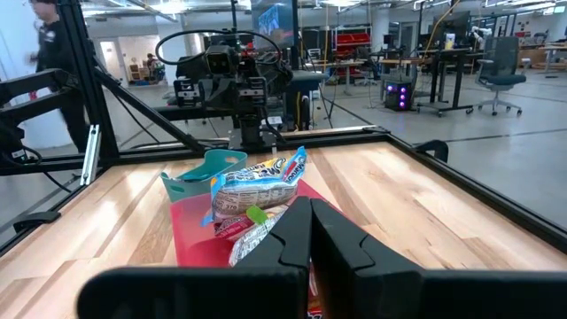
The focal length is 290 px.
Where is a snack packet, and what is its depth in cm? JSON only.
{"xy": [260, 185], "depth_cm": 33.0}
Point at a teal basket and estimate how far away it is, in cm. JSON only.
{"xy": [183, 187], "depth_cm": 46.2}
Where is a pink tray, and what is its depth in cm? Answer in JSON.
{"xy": [201, 251], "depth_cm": 38.4}
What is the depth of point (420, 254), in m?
0.36
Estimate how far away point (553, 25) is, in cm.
467.6
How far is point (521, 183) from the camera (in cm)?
228.0
